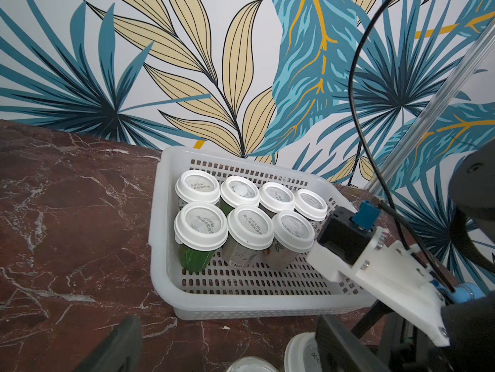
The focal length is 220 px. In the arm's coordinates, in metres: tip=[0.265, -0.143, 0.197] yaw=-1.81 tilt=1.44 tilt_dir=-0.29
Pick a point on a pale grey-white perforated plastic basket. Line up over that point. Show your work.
Pale grey-white perforated plastic basket: pixel (236, 288)
Where the gripper would land: below the picture
Offset right in the picture ≈ 0.079 m
Offset up in the picture ≈ 0.148 m
Picture right, in the arm's axes = (cos(yaw), sin(yaw)) = (cos(-1.81), sin(-1.81)) = (-0.237, -0.972)
Picture up, in the arm's axes = (-sin(yaw), cos(yaw)) = (0.972, -0.237)
Move = offset right · picture right + offset up · picture up = 0.079 · (-0.237, -0.972) + 0.148 · (0.972, -0.237) = (0.125, -0.112) m
Target = tip + move = (0.265, -0.143) + (0.125, -0.112) = (0.390, -0.255) m
Length of the move = √(0.125² + (-0.112)²) = 0.168 m
Lined up before moving (within 0.02 m)? 0.168 ≥ 0.02, so no
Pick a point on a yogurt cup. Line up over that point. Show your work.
Yogurt cup: pixel (201, 225)
Where the gripper would land: below the picture
Offset right in the picture ≈ 0.002 m
Offset up in the picture ≈ 0.174 m
Picture right, in the arm's axes = (cos(yaw), sin(yaw)) = (cos(-1.81), sin(-1.81)) = (-0.237, -0.972)
Picture up, in the arm's axes = (-sin(yaw), cos(yaw)) = (0.972, -0.237)
Move = offset right · picture right + offset up · picture up = 0.002 · (-0.237, -0.972) + 0.174 · (0.972, -0.237) = (0.169, -0.043) m
Target = tip + move = (0.265, -0.143) + (0.169, -0.043) = (0.434, -0.186) m
Length of the move = √(0.169² + (-0.043)²) = 0.174 m
Lined up before moving (within 0.02 m)? 0.174 ≥ 0.02, so no
